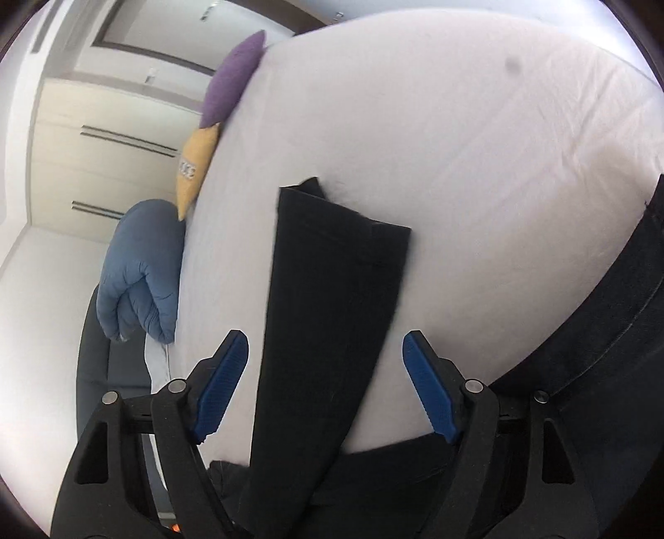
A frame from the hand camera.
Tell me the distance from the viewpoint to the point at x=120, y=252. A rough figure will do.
88 cm.

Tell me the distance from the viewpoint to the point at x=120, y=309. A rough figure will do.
93 cm.

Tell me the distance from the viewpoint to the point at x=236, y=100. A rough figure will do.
78 cm.

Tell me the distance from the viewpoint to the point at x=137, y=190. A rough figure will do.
207 cm.

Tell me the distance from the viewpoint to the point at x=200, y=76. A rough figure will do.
191 cm.

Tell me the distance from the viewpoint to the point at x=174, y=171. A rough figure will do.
218 cm.

